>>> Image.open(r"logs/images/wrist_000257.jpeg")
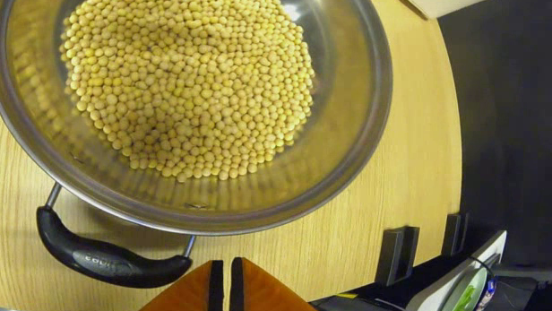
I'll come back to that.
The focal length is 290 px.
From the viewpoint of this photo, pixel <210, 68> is one hundred eighty-three millimetres away.
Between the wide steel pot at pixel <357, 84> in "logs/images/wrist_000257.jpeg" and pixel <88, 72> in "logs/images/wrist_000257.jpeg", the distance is one hundred ninety millimetres.
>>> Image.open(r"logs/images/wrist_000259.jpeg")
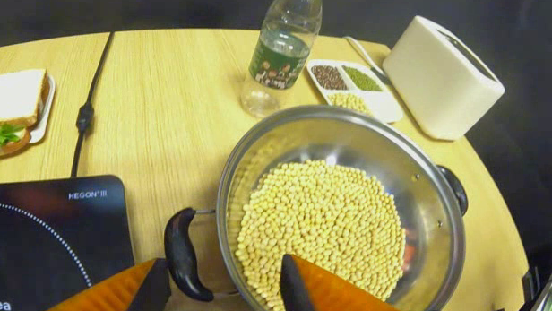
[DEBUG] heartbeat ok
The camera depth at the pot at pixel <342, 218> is two hundred eighty millimetres.
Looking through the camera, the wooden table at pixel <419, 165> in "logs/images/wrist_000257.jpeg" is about three hundred nineteen millimetres away.
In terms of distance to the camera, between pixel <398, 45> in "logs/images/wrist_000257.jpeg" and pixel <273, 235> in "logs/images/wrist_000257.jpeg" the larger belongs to pixel <398, 45> in "logs/images/wrist_000257.jpeg".
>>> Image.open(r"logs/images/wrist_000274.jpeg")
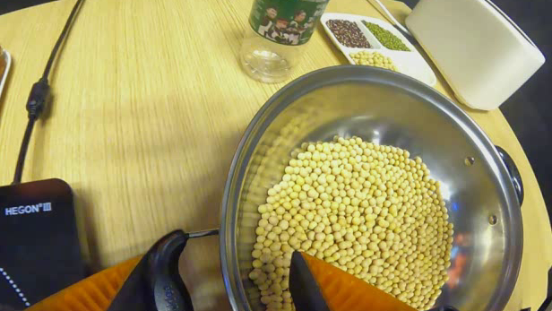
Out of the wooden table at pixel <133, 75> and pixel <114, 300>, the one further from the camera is the wooden table at pixel <133, 75>.
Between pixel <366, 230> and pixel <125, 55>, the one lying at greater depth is pixel <125, 55>.
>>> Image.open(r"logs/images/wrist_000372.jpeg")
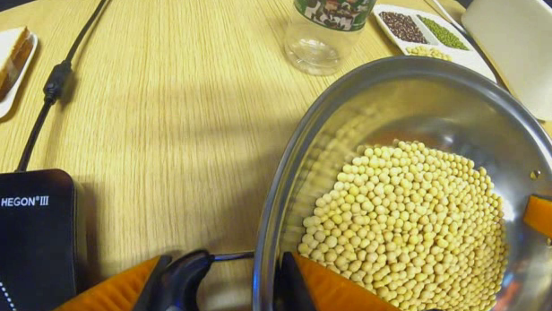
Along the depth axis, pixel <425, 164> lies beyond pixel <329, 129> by fifty-one millimetres.
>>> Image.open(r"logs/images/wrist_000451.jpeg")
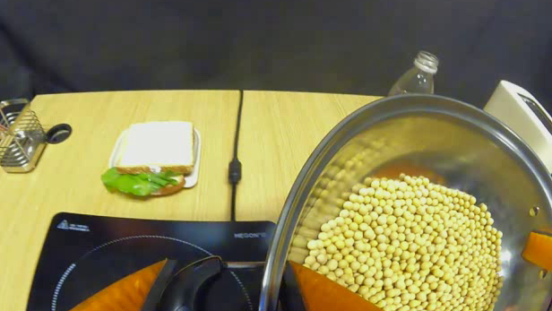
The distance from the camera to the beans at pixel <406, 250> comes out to one hundred seventy-five millimetres.
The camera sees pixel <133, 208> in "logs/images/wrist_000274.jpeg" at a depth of one hundred seventy-seven millimetres.
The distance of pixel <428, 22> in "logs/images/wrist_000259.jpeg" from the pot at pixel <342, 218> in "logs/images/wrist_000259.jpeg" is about four hundred twenty-nine millimetres.
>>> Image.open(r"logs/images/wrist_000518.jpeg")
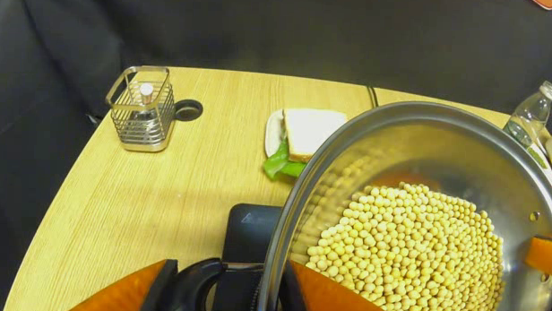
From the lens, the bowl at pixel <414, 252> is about one hundred seventy-one millimetres away.
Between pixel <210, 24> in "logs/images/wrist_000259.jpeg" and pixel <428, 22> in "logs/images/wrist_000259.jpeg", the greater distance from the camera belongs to pixel <210, 24> in "logs/images/wrist_000259.jpeg".
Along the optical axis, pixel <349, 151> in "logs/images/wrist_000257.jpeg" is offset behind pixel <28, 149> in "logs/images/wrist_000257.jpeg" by one hundred eight millimetres.
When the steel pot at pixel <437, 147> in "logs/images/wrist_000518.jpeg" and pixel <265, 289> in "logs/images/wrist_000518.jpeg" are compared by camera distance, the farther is the steel pot at pixel <437, 147> in "logs/images/wrist_000518.jpeg".
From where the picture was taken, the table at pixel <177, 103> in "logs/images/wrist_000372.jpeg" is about two hundred millimetres away.
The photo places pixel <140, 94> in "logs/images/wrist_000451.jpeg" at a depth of five hundred twenty-six millimetres.
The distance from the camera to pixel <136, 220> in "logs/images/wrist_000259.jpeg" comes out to two hundred thirty-four millimetres.
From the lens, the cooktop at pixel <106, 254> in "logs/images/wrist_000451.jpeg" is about two hundred twenty-nine millimetres away.
